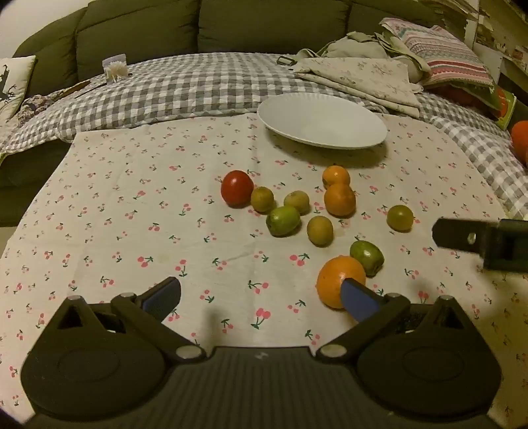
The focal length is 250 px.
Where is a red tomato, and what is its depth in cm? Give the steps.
Location: (237, 187)
Edges: (221, 184), (251, 193)
Apparent size = √((251 − 221)² + (193 − 184)²) = 31 px
Actual size ≈ 3.4 cm
Depth = focal length × actual size ÷ apparent size = 250 × 3.4 ÷ 31 = 27.4 cm
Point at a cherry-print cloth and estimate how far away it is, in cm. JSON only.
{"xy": [132, 214], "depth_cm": 26.7}
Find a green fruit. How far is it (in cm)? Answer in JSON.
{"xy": [367, 252], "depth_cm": 20.4}
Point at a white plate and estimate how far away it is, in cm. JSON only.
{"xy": [322, 120], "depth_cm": 41.2}
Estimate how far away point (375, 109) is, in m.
0.417
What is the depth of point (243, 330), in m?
0.178
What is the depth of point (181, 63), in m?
0.606
